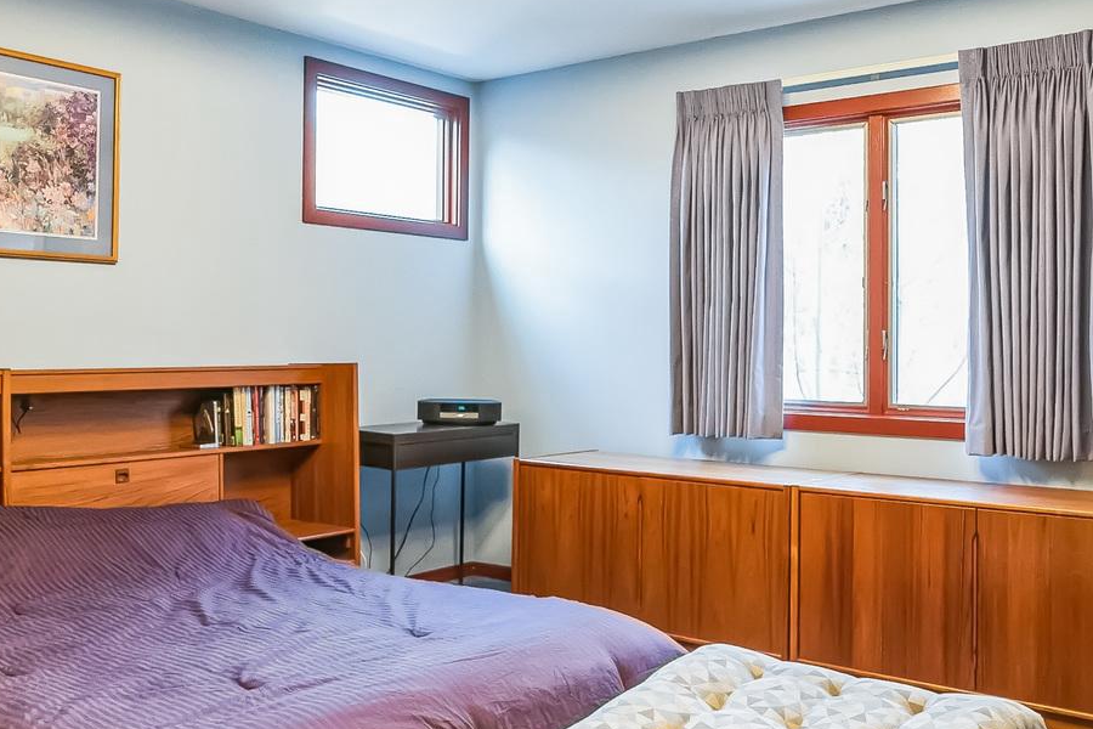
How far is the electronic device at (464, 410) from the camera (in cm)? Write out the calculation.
Edge pixels: (417, 412), (502, 412)
True size ≈ 38.6 cm
Apparent size = 502 - 417 = 85 px
Focal length ≈ 1100 px
Distance = focal length · true size / apparent size = 1100 · 38.6 / 85 = 499.5 cm
